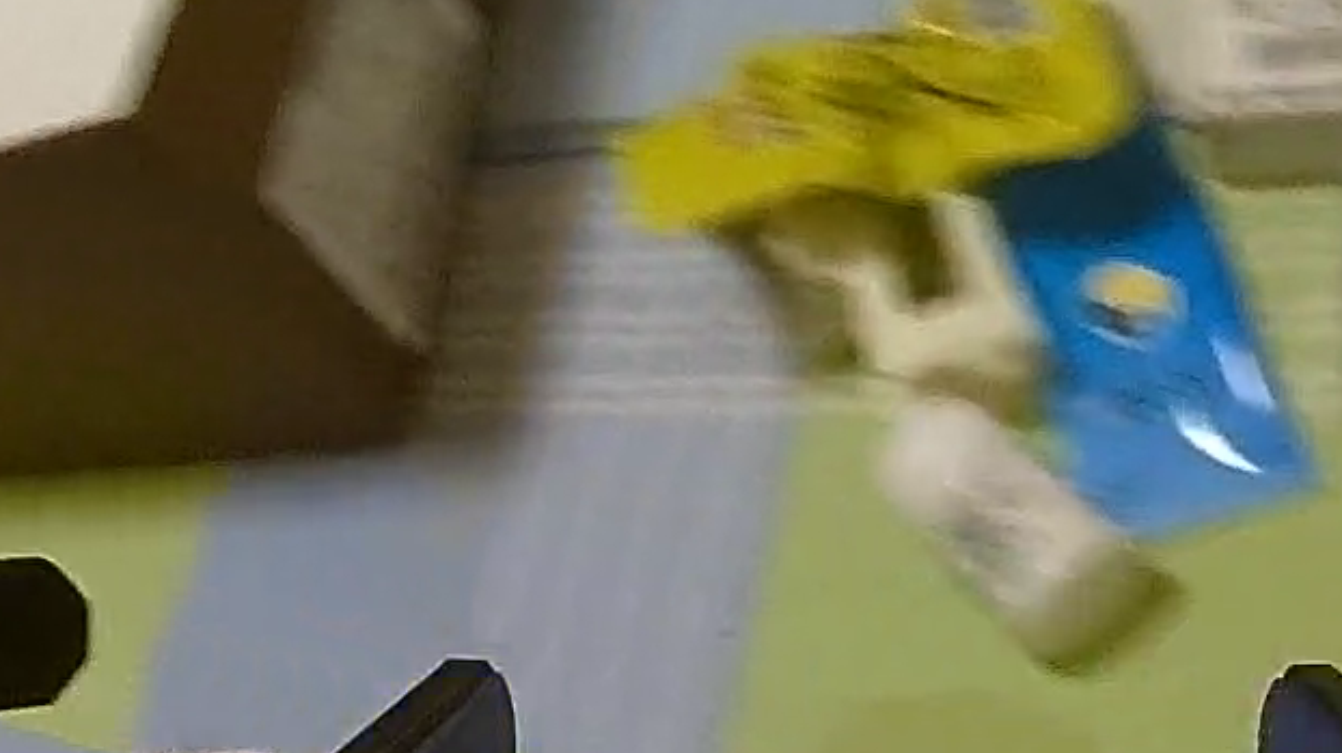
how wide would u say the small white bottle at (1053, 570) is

2.5 centimeters

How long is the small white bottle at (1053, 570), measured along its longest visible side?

5.8 centimeters

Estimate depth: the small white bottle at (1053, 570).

27.7 centimeters

